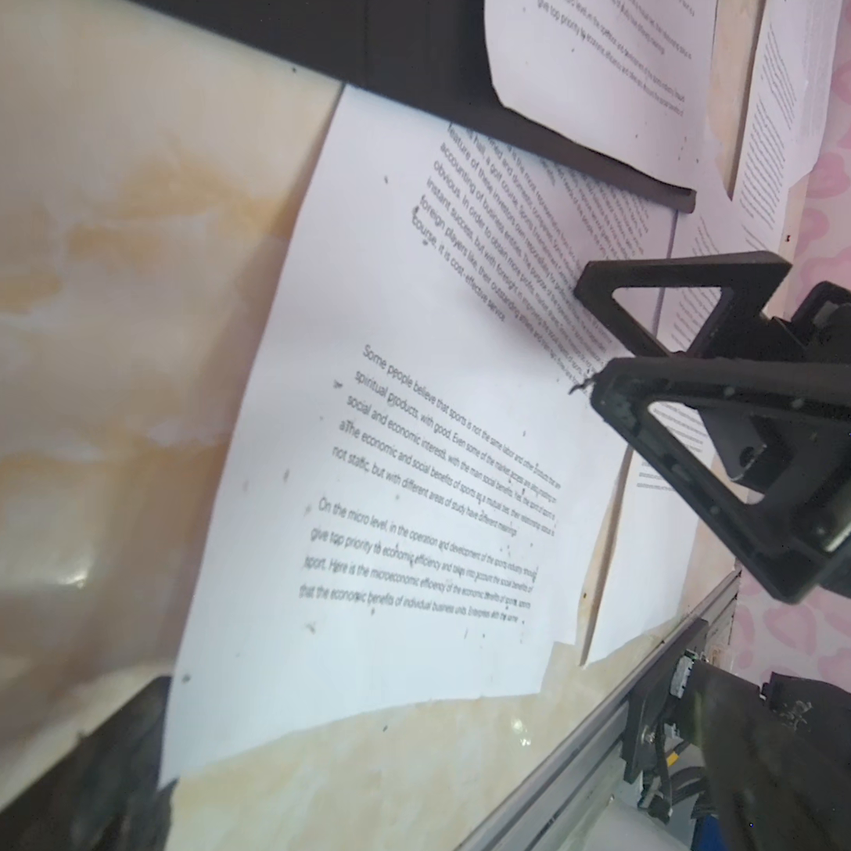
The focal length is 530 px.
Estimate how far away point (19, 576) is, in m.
0.089
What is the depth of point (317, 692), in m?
0.146
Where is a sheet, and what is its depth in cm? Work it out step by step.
Location: (421, 472)
Opposite edges: (353, 713), (510, 149)
Apparent size = √((510 − 353)² + (713 − 149)²) = 585 px
Actual size ≈ 17.3 cm
Depth = focal length × actual size ÷ apparent size = 530 × 17.3 ÷ 585 = 15.7 cm
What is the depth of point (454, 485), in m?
0.180
